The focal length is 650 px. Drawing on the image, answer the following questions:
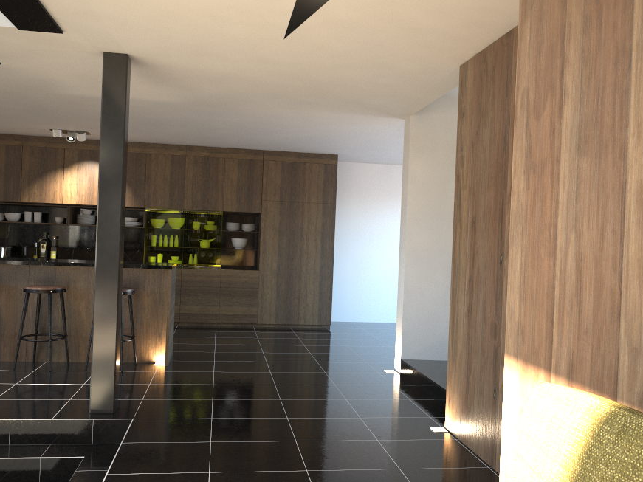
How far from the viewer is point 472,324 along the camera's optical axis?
14.4 ft

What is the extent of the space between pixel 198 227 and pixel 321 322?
242 centimetres

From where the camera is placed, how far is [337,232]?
1102cm

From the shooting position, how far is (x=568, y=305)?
5.51ft

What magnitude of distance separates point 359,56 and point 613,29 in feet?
10.9

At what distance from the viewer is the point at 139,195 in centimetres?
967

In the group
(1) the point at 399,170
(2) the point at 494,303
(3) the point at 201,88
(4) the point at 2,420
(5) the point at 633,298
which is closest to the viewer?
(5) the point at 633,298

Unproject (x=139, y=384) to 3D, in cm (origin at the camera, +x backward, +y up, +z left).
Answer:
(-590, -129, 163)

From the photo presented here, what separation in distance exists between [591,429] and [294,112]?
6066 mm

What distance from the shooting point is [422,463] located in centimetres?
404

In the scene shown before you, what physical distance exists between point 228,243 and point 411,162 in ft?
15.2

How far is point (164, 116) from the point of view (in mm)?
7488

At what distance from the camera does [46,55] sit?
16.6 ft

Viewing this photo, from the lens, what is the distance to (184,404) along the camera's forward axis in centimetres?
527

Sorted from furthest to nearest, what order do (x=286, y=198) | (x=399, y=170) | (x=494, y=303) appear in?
(x=399, y=170), (x=286, y=198), (x=494, y=303)

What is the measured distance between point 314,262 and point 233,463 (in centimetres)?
623

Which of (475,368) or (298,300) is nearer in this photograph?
(475,368)

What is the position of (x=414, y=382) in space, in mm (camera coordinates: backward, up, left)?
(-6318, -1371, -900)

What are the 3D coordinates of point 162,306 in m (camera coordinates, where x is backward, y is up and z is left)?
(-6.91, -0.69, 1.67)

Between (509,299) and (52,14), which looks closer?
(509,299)

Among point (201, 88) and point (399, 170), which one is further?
point (399, 170)

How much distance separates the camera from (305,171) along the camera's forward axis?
10043 millimetres

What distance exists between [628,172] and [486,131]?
2.94m
